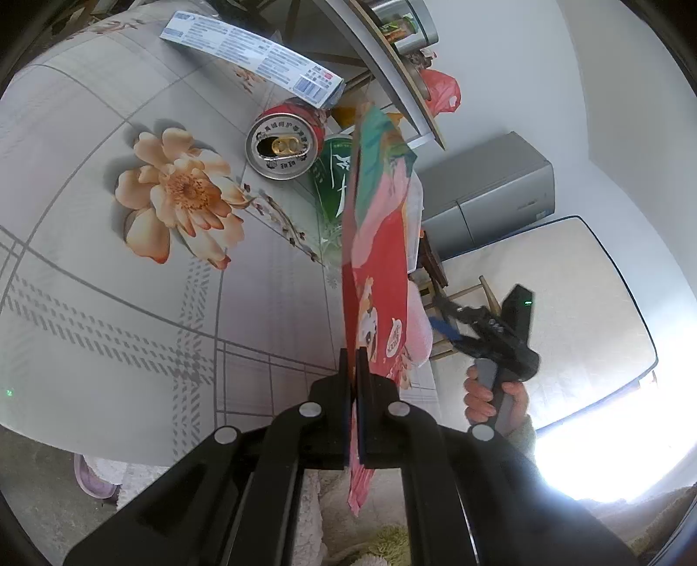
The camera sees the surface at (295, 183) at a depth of 26.7 cm.
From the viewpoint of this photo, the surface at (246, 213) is 17.7 cm away.
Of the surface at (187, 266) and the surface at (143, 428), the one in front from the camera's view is the surface at (143, 428).
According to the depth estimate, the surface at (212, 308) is 12.2 cm from the camera.
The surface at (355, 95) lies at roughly 156.2 cm from the camera.
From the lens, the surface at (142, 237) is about 9.6 cm away.
